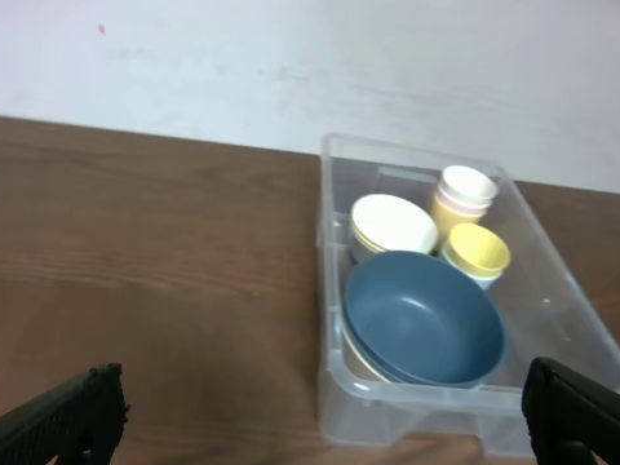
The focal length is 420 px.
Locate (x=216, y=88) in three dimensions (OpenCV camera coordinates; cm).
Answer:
(-15.2, -23.4, 68.2)

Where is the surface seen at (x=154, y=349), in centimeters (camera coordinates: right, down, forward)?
(-16.2, 12.2, 43.8)

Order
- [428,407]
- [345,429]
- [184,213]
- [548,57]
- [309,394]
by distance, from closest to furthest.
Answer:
1. [428,407]
2. [345,429]
3. [309,394]
4. [184,213]
5. [548,57]

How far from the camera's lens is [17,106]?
68.2cm

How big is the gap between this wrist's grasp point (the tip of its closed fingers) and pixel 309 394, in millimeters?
364

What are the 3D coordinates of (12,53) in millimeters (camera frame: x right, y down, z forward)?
(-447, -268, 629)

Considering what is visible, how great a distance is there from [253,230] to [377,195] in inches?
7.22

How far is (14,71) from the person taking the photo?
0.65 m

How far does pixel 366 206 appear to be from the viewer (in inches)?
22.51

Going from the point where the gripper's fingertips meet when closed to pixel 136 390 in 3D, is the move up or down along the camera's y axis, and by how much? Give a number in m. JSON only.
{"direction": "down", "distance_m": 0.118}

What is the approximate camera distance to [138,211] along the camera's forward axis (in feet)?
1.93

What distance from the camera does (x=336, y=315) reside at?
34.2 centimetres

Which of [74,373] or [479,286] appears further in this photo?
[479,286]

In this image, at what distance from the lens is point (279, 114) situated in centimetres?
72.0

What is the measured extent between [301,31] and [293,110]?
0.416 ft

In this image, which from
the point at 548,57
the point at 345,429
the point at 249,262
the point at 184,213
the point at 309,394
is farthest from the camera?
the point at 548,57

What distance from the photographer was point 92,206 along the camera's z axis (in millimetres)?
579

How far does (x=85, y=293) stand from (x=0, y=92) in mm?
423

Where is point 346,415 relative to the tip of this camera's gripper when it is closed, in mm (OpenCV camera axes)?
(32, 125, 268)

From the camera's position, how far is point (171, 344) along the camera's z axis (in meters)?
0.45

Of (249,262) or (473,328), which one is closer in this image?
(473,328)

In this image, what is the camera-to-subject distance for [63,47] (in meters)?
0.63

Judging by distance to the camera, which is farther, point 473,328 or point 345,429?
point 473,328

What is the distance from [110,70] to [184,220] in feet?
0.92

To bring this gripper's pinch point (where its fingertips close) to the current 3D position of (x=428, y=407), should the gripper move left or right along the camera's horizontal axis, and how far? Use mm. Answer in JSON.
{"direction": "right", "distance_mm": 87}

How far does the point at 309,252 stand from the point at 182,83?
0.35 m

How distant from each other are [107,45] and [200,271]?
1.259 feet
